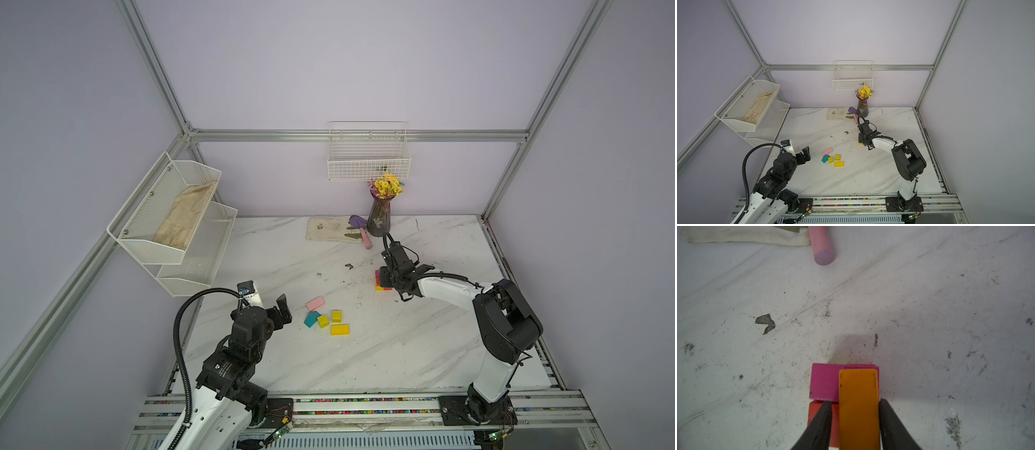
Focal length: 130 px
The sideways correction needed to align the end effector with the orange block at (858,406) is 0.4 cm right.
